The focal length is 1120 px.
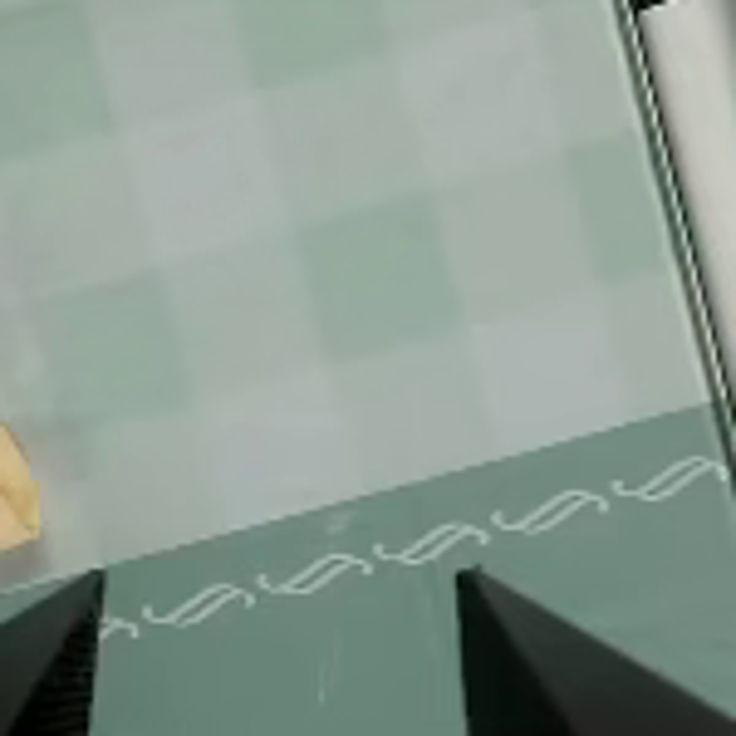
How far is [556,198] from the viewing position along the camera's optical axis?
1.074 feet

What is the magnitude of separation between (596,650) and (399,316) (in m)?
0.175

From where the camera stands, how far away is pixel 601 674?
15.2cm

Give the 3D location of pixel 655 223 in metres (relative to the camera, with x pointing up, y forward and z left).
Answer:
(0.041, 0.331, -0.082)

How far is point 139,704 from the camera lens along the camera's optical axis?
333 millimetres

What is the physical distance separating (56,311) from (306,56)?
0.102 m

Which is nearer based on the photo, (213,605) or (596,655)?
(596,655)

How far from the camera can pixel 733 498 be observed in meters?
0.342

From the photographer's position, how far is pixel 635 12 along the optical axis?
0.329 m

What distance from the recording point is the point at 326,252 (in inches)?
12.70

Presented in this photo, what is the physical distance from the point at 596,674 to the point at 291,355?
185 millimetres

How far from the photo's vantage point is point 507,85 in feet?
1.062

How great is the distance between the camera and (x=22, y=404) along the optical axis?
319 mm

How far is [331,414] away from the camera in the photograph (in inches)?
12.87

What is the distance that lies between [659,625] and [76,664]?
220mm

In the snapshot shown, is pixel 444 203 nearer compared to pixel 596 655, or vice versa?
pixel 596 655

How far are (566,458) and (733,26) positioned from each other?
0.131 metres

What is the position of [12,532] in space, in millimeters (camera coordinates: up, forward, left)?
(-48, 323, 104)

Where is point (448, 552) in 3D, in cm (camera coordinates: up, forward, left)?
(-5.5, 33.5, -2.4)

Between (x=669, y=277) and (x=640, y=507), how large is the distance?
68mm

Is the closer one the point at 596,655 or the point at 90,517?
the point at 596,655
